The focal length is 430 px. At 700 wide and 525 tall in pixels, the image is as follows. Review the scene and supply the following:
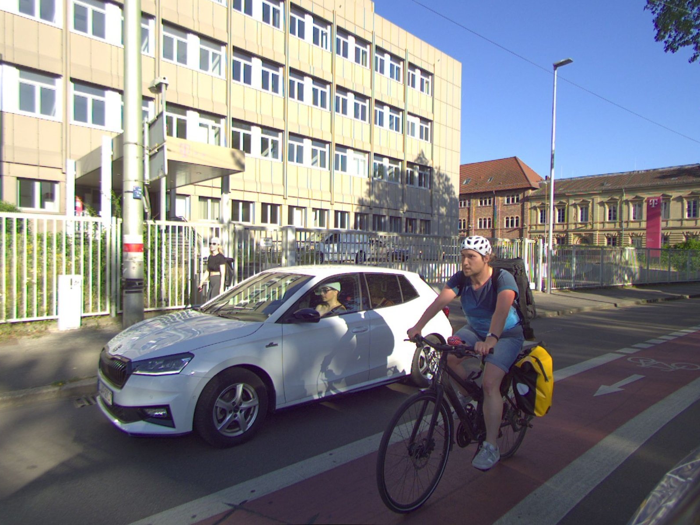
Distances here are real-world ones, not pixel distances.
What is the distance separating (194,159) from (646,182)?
5836cm

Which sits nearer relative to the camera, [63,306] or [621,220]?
[63,306]

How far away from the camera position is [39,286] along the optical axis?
7.90 meters

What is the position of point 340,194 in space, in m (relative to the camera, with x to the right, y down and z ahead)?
(-0.83, -5.39, 35.57)

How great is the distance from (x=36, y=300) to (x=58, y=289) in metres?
0.46

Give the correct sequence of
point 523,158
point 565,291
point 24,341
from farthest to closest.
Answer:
point 523,158 → point 565,291 → point 24,341

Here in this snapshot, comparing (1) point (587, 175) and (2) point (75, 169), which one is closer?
(2) point (75, 169)

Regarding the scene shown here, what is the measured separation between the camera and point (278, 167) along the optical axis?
103 feet

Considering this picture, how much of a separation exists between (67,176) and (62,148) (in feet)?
7.91

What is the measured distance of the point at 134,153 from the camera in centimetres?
1541

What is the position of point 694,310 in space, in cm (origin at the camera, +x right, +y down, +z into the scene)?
(995, 134, 1303)

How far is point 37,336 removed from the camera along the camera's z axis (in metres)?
6.77

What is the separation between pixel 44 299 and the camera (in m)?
7.81

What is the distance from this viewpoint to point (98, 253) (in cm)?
832

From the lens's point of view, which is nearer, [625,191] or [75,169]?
[75,169]

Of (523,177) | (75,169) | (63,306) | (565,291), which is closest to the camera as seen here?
(63,306)

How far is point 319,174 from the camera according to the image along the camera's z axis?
34169 millimetres

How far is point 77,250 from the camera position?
9.27 m

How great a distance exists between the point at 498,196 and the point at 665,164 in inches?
836

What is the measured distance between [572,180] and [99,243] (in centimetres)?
6876

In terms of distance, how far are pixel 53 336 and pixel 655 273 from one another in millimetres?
26730

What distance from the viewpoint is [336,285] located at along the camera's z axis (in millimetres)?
4781

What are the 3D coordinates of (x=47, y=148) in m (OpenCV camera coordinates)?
(-15.33, -5.56, 21.32)
